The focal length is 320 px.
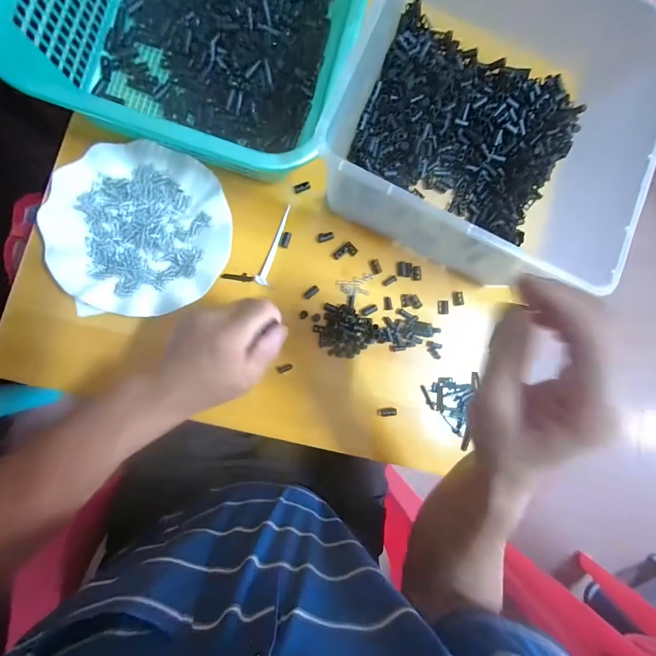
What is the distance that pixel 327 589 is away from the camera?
9.80 inches

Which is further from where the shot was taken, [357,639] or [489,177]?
[489,177]

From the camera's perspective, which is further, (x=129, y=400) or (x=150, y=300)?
(x=150, y=300)

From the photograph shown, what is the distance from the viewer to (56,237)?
1.081 feet

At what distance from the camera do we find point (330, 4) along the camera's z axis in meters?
0.400

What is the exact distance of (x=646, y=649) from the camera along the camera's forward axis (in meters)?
0.618

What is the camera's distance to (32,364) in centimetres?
34.9

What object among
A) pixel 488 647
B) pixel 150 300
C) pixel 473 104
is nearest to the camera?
pixel 488 647

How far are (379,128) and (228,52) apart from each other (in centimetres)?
18.9

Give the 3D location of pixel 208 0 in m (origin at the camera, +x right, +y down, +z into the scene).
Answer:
(-0.138, -0.376, 0.366)

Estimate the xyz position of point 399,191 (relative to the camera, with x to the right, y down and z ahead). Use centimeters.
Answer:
(5.8, -11.2, 26.1)

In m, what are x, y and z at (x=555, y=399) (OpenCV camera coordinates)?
(0.124, 0.039, 0.174)

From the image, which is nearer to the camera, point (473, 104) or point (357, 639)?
point (357, 639)

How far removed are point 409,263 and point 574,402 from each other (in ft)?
0.878

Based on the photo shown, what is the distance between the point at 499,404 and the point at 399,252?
25.9 cm

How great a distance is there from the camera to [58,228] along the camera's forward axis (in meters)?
0.330

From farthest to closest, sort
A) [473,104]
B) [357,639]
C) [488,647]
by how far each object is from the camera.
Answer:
[473,104], [488,647], [357,639]

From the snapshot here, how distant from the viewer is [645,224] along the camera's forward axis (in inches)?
48.47

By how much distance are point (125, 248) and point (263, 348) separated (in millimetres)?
208

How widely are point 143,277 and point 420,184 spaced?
1.159 feet

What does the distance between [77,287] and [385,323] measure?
0.343 meters

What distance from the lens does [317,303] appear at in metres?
0.389

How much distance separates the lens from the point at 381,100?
1.275 feet
